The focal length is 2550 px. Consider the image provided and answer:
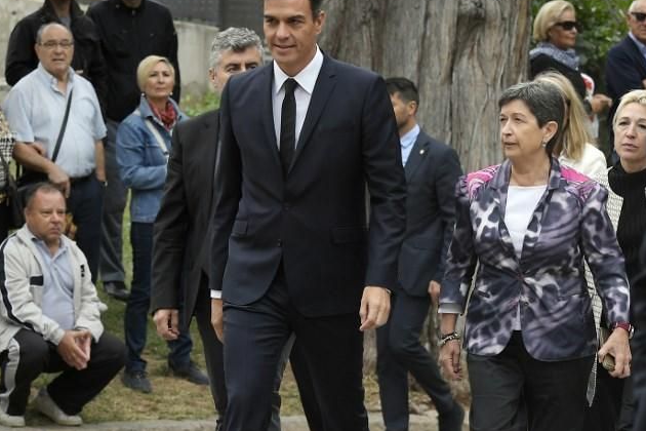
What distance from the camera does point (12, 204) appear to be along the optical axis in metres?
15.1

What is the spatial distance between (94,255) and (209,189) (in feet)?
17.2

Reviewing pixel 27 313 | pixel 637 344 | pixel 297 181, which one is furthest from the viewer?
pixel 27 313

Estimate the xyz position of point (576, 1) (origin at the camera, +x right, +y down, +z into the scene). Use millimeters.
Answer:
(2281, -1922, 22946)

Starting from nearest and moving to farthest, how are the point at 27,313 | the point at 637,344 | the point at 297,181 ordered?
the point at 637,344 → the point at 297,181 → the point at 27,313

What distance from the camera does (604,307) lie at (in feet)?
35.2

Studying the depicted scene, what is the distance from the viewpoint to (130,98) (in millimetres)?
17872

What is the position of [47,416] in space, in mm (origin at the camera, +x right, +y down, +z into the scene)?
(-1516, 1104, 14055)

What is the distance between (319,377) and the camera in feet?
33.2

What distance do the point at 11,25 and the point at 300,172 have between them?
1990cm

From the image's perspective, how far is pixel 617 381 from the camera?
11.5 m

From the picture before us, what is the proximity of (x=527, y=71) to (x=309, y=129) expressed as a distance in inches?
256

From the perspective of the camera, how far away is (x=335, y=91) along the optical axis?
10.00 m

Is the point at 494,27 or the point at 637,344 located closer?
the point at 637,344

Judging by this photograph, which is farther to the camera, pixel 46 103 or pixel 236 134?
pixel 46 103

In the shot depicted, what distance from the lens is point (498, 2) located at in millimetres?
15801

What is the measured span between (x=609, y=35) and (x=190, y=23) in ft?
27.5

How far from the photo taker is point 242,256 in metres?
10.1

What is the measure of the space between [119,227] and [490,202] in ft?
26.9

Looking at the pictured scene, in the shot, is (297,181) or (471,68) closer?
(297,181)

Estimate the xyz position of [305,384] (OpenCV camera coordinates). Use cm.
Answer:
(-7, 69, 1044)

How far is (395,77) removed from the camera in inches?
602

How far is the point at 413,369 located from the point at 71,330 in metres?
1.93
